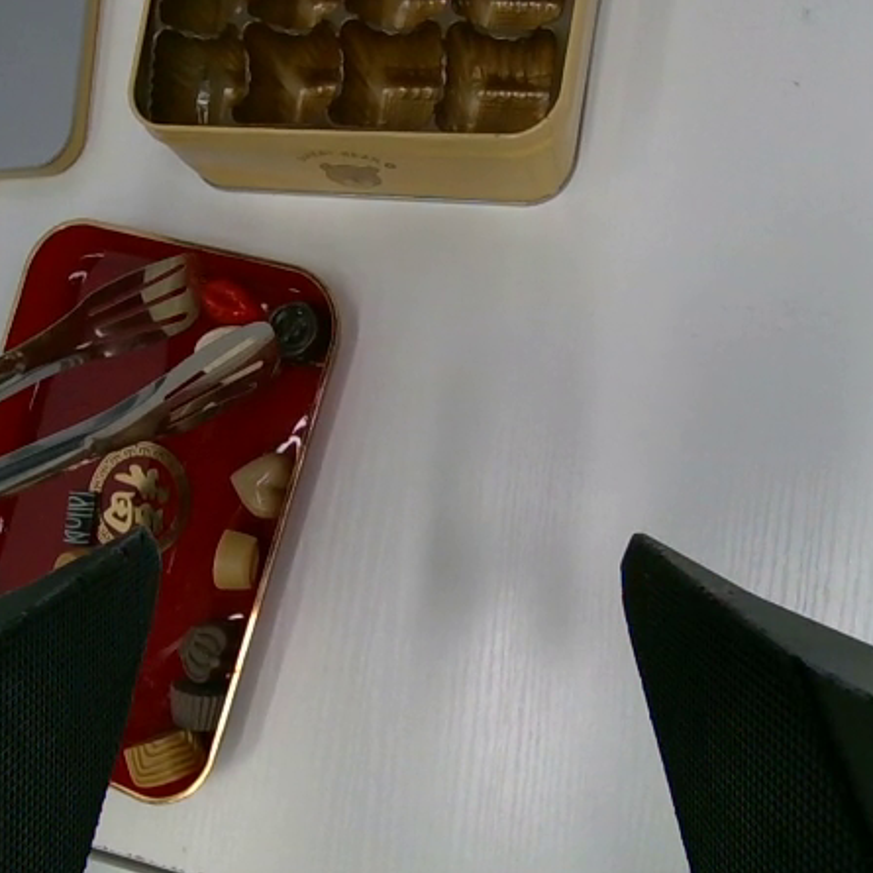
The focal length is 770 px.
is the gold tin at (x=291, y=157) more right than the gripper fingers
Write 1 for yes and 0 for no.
0

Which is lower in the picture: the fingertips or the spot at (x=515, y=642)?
the spot at (x=515, y=642)

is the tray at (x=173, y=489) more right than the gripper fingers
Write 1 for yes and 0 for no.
0

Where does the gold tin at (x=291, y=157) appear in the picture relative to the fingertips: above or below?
above

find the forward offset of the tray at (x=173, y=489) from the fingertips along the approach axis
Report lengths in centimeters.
13.4 centimeters

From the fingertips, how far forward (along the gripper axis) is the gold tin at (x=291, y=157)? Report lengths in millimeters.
216 millimeters

